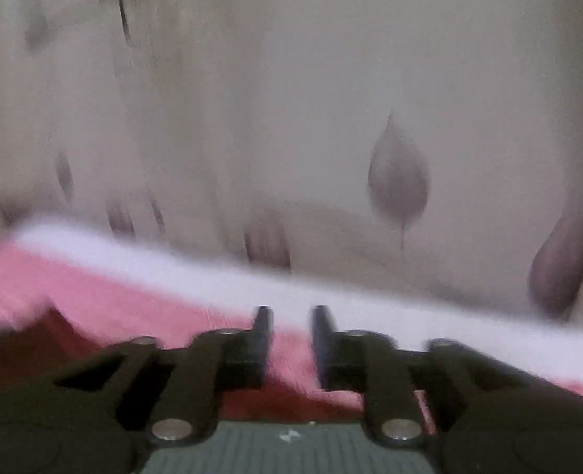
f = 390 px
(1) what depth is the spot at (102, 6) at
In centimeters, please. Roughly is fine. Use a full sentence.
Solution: The camera is separated from the spot at (102, 6) by 37cm.
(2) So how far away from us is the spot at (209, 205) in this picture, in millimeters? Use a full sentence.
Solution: The z-distance from the camera to the spot at (209, 205) is 421mm.
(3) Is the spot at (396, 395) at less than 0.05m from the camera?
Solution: no
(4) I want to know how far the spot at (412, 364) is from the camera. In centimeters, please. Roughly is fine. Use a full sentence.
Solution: The depth of the spot at (412, 364) is 9cm.
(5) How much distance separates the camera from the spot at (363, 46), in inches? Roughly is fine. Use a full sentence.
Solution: Seen from the camera, the spot at (363, 46) lies at a depth of 11in.
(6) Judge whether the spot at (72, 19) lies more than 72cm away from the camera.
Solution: no
